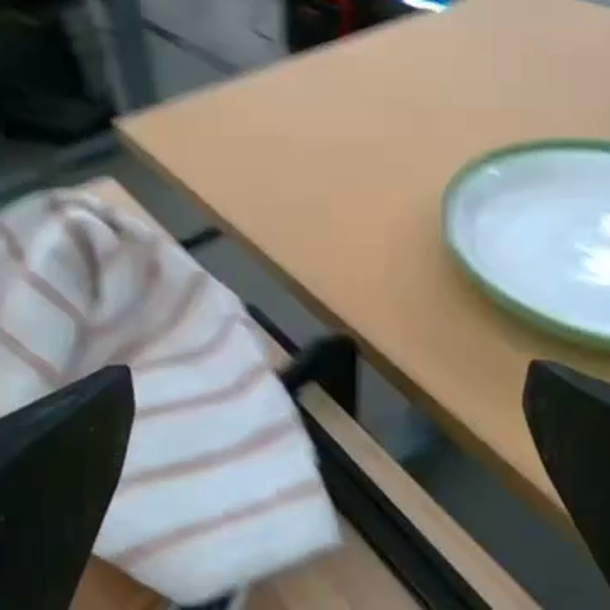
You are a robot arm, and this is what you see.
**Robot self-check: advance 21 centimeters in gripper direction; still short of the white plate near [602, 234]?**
yes

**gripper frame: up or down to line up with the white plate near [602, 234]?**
You'd move down.

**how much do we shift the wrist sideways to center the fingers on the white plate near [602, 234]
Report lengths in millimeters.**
It's 258 millimeters right.

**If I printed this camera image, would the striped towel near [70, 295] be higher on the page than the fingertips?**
Yes.

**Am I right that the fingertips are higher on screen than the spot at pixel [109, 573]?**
Yes.

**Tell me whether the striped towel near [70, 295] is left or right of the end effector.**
My answer: left.

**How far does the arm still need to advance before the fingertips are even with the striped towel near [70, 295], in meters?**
Around 0.173 meters to go.

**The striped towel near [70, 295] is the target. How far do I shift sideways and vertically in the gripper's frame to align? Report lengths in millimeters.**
Go 118 millimeters left and 40 millimeters down.

